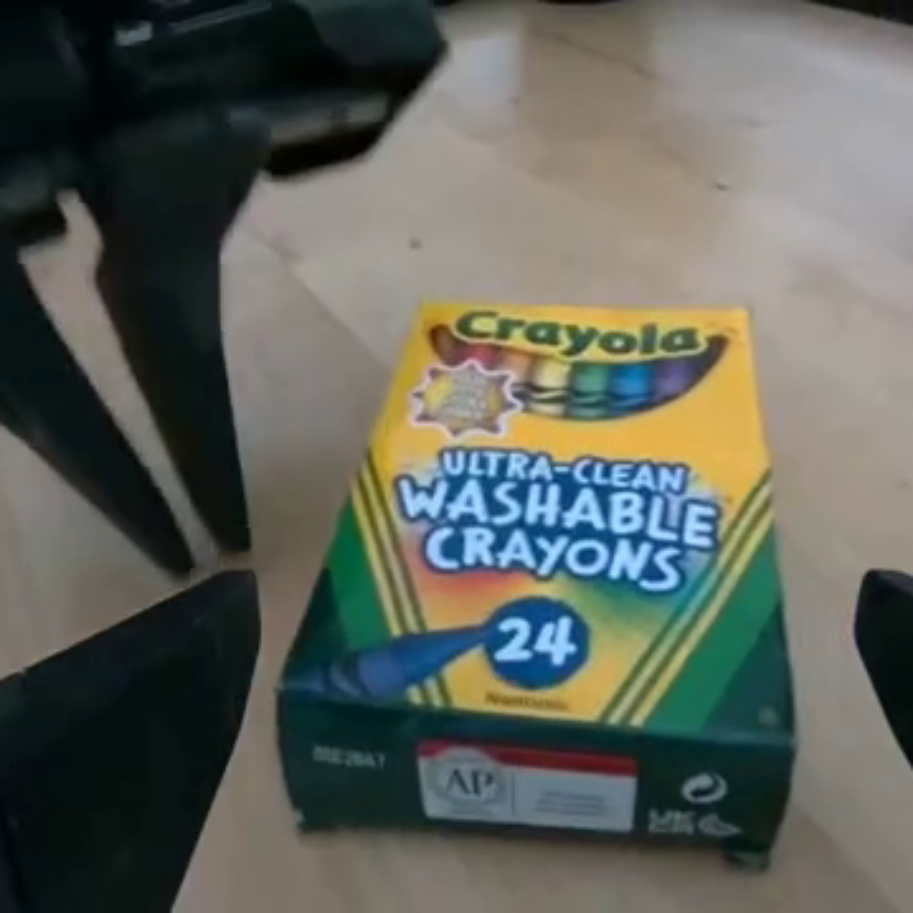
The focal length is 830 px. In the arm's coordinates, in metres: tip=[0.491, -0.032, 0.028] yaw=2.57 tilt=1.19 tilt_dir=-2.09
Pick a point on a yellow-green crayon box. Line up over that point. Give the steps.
Yellow-green crayon box: pixel (538, 670)
Going straight down, the gripper lands at: (562, 649)
Offset right in the image ≈ -0.004 m
Offset up in the image ≈ -0.004 m
Image right, in the arm's axes = (cos(yaw), sin(yaw)) = (cos(2.57), sin(2.57)) = (-0.841, 0.541)
Image up, in the arm's axes = (-sin(yaw), cos(yaw)) = (-0.541, -0.841)
Move = offset right · image right + offset up · image up = -0.004 · (-0.841, 0.541) + (-0.004) · (-0.541, -0.841) = (0.006, 0.001) m
New position = tip + move = (0.491, -0.032) + (0.006, 0.001) = (0.497, -0.031) m
Length of the move = √(0.006² + 0.001²) = 0.006 m
Lined up already (within 0.02 m)? 0.006 < 0.02, so yes
